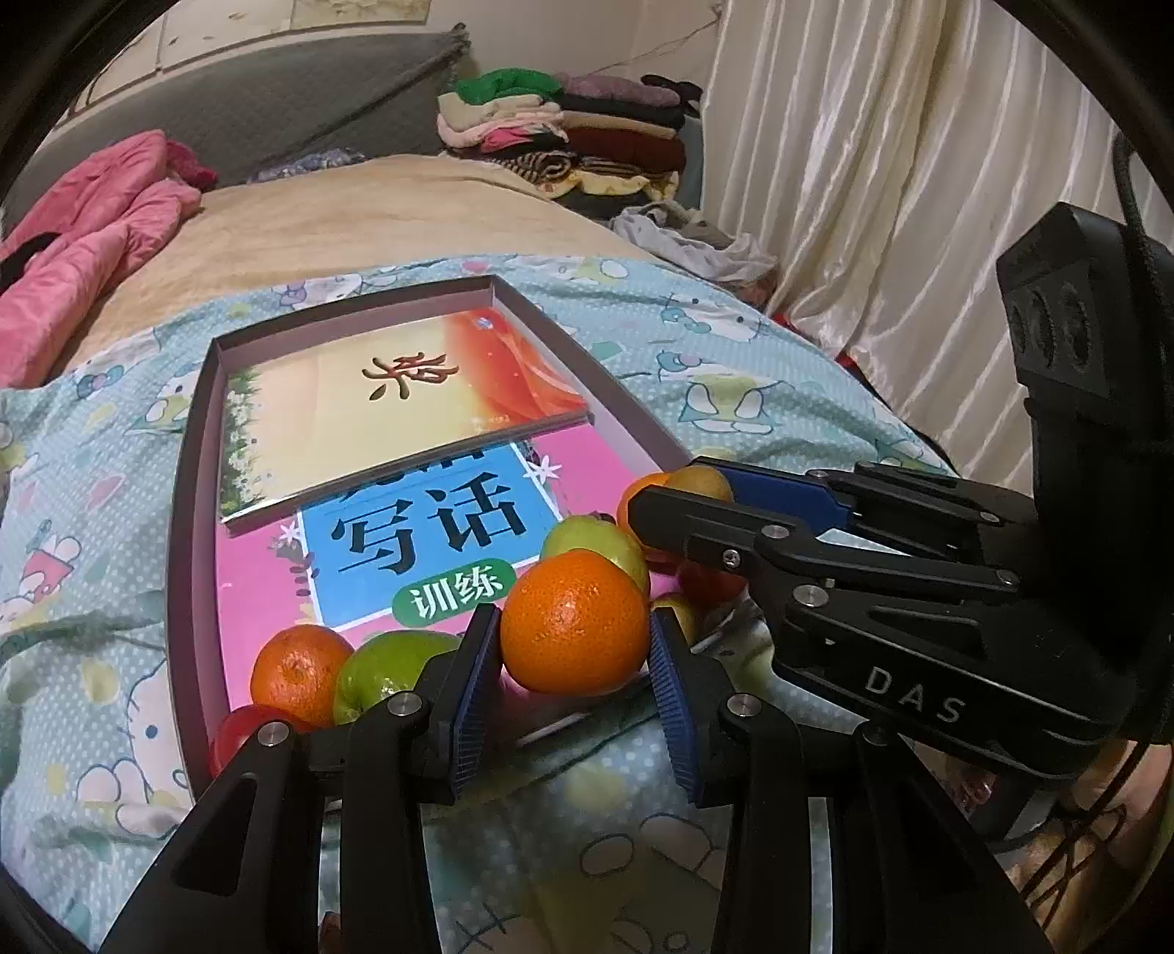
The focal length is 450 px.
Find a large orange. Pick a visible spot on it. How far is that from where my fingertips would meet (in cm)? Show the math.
Where the fingertips would meet: at (577, 620), depth ≈ 13.1 cm
Large orange: at (577, 614), depth ≈ 10.4 cm
Forward = object depth − fingertip depth = 10.4 − 13.1 = -2.7 cm
Right of the fingertips ≈ 0.0 cm
Down from the fingertips ≈ -0.9 cm
Distance = √(forward² + right² + down²) = √((-2.7)² + 0.0² + (-0.9)²) = 2.8 cm
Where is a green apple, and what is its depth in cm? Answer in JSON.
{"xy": [385, 667], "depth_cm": 10.1}
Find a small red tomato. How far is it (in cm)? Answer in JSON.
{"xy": [242, 720], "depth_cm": 8.3}
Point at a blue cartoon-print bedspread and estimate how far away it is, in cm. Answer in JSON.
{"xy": [577, 846], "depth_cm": 11.9}
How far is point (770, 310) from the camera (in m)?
1.280
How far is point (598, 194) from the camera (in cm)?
130.5
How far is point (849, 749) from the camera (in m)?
0.062
